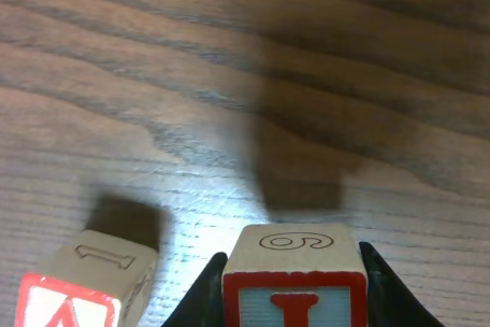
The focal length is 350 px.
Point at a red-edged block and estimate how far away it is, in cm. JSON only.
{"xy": [67, 314], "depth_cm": 10.1}
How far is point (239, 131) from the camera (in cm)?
12.0
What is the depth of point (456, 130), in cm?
11.8
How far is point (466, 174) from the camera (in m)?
0.121
